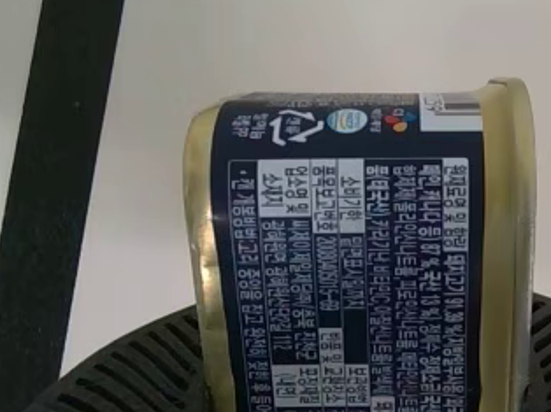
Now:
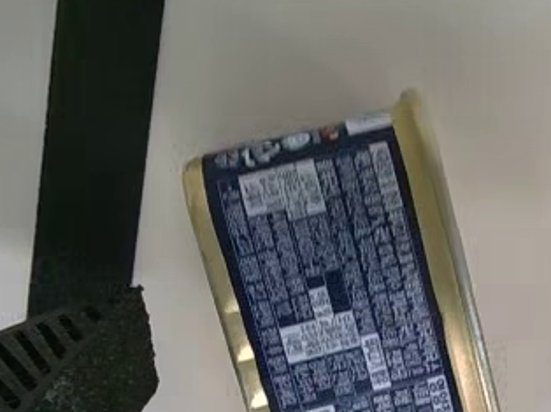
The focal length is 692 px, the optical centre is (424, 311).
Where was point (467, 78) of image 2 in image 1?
hidden
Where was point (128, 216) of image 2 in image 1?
[65, 278]
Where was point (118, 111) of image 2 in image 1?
[61, 199]
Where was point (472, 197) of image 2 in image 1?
hidden
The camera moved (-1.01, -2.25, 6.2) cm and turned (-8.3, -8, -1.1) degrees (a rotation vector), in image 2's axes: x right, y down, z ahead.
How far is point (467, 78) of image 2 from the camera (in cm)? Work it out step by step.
Match in image 1: hidden, so can't triangulate
Depth by eye: about 19.5 cm
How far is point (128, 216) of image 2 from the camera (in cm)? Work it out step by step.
Match in image 1: (65, 278)
Lens distortion: small
Without the rotation = (65, 278) rotated by (8.3, 8, 1.1) degrees = (177, 175)
Shift in x = 177 - 128 = 49 px
Pixels from centre = 177 - 424 = -247 px
Depth = (focal length * move right - pixels from centre * move ahead) / shift = (692 * (-1.01) - (-247) * 6.2) / 49 = (-698.92 - (-1531.4)) / 49 = 832.48 / 49 = 17.0 cm
